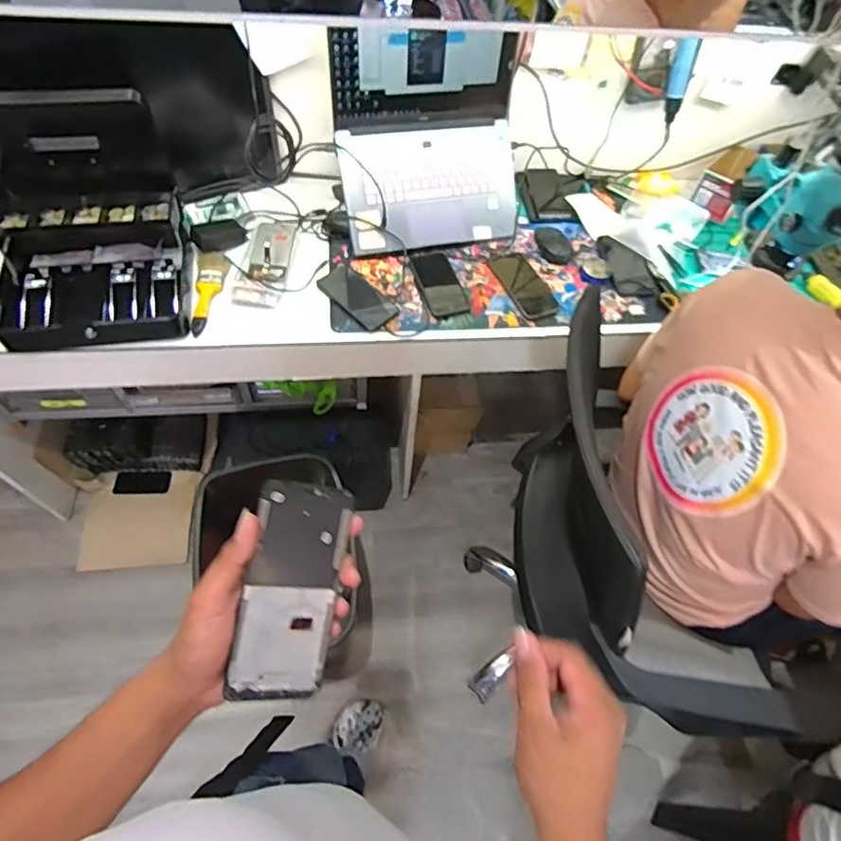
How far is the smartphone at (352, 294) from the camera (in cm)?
104.2
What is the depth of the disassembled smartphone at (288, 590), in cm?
40.1
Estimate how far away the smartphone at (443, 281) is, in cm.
107.1
